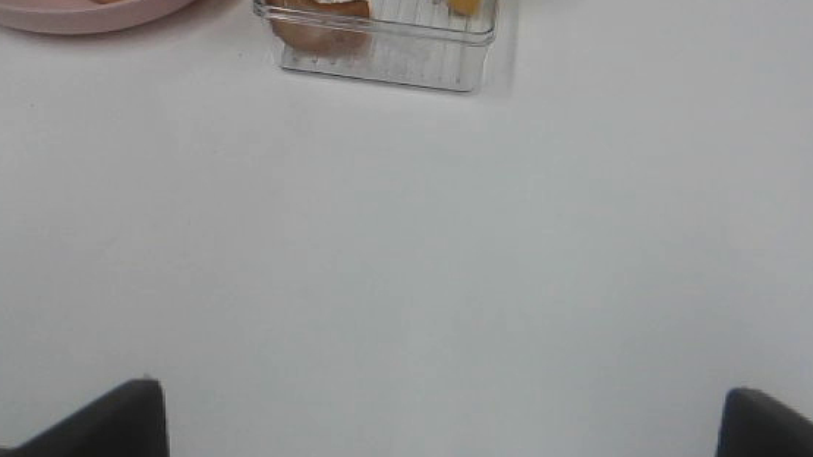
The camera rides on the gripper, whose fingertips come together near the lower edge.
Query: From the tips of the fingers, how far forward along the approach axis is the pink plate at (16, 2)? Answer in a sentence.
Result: The approach depth from the fingertips to the pink plate at (16, 2) is about 36.1 centimetres.
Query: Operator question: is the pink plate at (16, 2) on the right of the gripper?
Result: no
